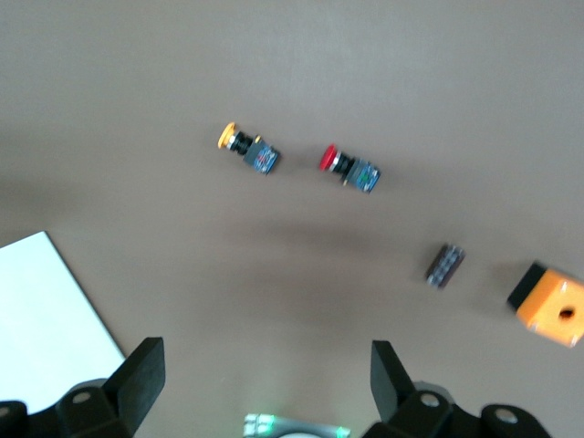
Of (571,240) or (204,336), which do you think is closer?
(571,240)

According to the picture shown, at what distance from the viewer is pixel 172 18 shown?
45.9cm

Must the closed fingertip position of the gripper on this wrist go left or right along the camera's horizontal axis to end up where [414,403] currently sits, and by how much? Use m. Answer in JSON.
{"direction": "right", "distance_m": 0.046}

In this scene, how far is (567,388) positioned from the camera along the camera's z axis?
0.58 m

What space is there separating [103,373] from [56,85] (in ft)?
1.53

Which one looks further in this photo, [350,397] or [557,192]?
[350,397]

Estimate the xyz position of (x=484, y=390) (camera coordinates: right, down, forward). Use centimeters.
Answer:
(32.4, 28.9, 59.5)

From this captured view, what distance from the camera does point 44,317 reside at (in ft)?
1.75

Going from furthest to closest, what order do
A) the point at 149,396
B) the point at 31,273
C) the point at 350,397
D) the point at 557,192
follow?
the point at 350,397 → the point at 31,273 → the point at 557,192 → the point at 149,396

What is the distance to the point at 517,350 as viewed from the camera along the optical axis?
564 millimetres

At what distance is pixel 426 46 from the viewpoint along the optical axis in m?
0.44

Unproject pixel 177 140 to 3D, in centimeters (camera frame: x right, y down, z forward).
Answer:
(-16.9, -11.5, 51.0)

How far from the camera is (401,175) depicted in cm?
49.4

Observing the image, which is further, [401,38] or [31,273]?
[31,273]

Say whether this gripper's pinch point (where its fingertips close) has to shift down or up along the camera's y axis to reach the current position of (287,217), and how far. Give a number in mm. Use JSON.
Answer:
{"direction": "up", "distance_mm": 64}

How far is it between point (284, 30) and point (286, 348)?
1.607ft

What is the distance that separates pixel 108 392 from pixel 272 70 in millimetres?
437

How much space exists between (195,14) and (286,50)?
127mm

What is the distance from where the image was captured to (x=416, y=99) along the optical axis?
46.0 cm

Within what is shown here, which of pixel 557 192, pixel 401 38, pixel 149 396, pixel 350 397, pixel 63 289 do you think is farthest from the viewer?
pixel 350 397

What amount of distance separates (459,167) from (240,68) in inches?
12.83

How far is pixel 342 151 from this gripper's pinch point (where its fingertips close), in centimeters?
37.1

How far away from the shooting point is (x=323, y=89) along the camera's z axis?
1.537ft

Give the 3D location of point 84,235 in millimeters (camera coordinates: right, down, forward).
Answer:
(-346, 26, 578)

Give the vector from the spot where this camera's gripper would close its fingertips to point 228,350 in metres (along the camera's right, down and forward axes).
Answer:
(-0.105, 0.171, 0.459)

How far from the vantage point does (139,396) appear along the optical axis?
0.13 metres

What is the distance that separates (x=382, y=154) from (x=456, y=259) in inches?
7.15
